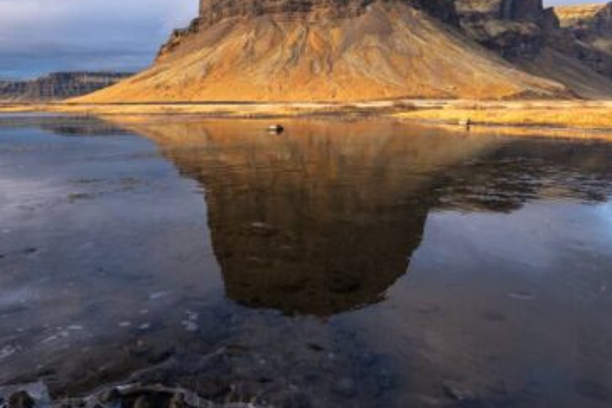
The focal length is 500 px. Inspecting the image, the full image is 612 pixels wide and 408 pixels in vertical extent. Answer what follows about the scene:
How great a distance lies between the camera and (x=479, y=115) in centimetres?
7739

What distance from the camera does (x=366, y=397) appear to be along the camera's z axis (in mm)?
8445

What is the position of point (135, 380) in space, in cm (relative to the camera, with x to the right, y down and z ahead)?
(-293, 300, 866)

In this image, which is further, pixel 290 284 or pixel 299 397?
pixel 290 284

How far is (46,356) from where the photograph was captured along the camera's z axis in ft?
30.6

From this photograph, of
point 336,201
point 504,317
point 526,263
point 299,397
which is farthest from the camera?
point 336,201

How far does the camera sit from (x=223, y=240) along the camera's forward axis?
17.1m

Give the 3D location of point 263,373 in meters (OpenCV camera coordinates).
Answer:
(-0.76, 2.97, 9.02)

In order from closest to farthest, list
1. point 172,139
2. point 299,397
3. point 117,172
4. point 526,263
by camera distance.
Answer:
point 299,397 → point 526,263 → point 117,172 → point 172,139

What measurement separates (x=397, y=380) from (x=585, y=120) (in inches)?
2755

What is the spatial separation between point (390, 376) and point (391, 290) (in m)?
4.05

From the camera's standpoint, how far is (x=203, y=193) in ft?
82.8

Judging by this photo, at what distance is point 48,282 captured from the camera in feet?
42.8

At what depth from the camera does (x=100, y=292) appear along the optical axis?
40.9ft

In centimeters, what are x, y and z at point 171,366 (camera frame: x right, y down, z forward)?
(-244, 291, 912)

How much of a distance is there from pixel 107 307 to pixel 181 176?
64.9ft

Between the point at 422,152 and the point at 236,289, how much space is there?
30.2 metres

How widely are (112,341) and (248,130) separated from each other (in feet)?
177

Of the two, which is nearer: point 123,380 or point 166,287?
point 123,380

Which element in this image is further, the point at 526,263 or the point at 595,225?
the point at 595,225

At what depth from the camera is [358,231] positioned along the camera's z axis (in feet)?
59.2

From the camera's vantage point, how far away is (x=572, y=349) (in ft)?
33.0

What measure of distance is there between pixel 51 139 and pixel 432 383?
62194 millimetres
